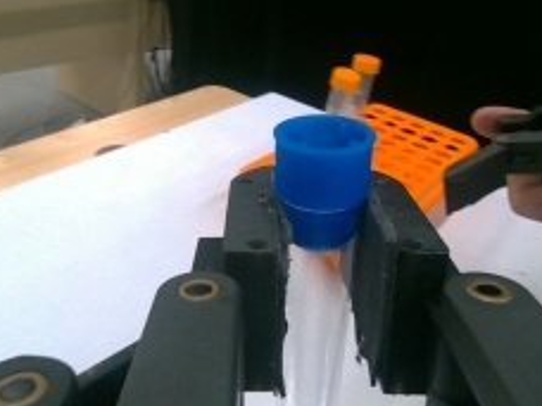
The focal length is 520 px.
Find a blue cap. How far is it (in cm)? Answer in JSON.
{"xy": [331, 186], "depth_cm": 9.2}
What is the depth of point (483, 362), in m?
0.060
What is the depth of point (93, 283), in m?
0.351
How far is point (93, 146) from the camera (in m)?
0.554
